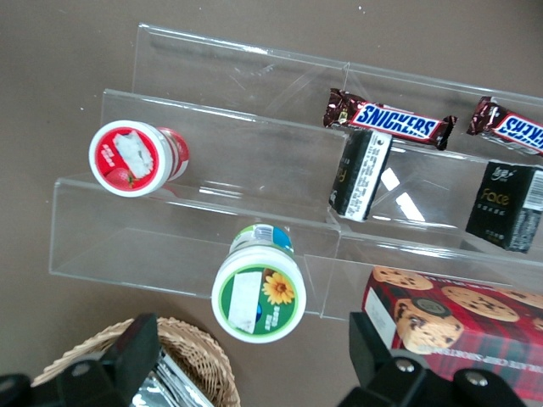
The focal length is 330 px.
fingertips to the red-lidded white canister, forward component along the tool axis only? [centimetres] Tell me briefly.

Roughly 8.4 cm.

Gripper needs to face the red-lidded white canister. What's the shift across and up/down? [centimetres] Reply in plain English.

9.0 cm left and 7.7 cm up to line up with the red-lidded white canister.

